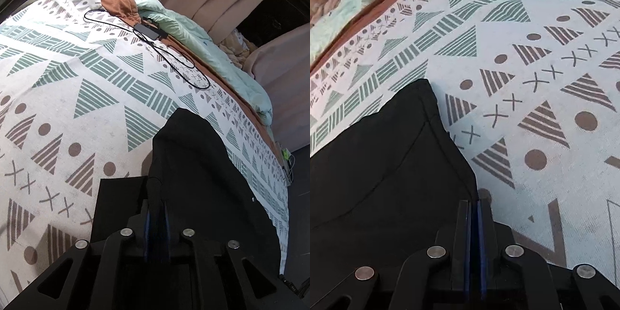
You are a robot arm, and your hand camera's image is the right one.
What is the true 3D distance from the spot at pixel [420, 12] to the spot at pixel [569, 124]? A rough figure will do.
About 38 cm

Tell me the distance from the viewpoint to the bedspread seen at [599, 114]. A rough figure will do.
About 15 cm

Could you estimate how far the spot at pixel [314, 115] is from the camera? A rough figure will do.
About 41 cm

In three-dimensional space, how far apart are the spot at pixel [314, 115] and the bedspread seen at [599, 114]? A rough figure will do.
About 50 cm

Is the spot at pixel [454, 32] nearer the camera than the spot at pixel [317, 74], or is it the reverse?
The spot at pixel [454, 32]

